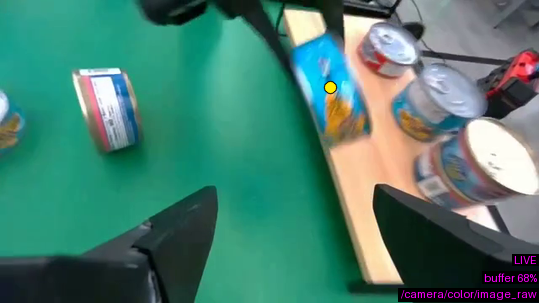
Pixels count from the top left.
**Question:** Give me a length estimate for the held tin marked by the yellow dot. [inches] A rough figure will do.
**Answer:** 3 in

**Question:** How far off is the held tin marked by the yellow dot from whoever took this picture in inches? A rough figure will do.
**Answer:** 7 in

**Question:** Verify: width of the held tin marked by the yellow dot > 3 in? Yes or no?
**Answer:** no

